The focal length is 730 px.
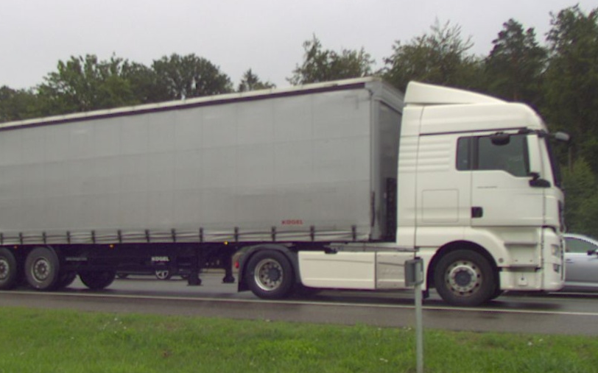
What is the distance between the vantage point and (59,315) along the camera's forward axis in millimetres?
11002

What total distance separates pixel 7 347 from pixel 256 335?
343cm

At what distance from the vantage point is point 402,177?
13.6 m

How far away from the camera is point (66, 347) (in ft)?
30.6

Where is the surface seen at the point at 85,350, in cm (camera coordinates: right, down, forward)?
(-275, 206, 911)

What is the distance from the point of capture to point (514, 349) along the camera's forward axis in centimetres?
822

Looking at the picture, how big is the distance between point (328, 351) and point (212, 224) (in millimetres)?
6732

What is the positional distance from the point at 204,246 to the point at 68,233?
3.16 meters

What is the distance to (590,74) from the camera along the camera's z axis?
83.4 metres

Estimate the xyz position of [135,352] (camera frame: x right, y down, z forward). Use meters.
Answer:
(-2.07, 2.06, 9.07)

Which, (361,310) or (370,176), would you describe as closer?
(361,310)

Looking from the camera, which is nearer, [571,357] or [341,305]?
[571,357]

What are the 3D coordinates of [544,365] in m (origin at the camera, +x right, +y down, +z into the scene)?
(2.37, 1.72, 7.59)

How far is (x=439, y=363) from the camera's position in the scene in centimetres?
790

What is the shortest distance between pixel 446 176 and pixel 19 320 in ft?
24.9

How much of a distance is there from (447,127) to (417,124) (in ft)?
1.63

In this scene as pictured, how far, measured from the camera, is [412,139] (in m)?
13.6

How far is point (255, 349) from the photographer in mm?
8737

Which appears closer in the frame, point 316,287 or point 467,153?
point 467,153

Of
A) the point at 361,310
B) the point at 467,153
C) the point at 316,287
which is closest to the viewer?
the point at 361,310

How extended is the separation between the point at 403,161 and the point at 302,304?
3151mm

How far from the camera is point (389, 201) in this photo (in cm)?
1359

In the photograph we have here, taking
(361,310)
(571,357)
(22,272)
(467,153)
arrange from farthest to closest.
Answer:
1. (22,272)
2. (467,153)
3. (361,310)
4. (571,357)
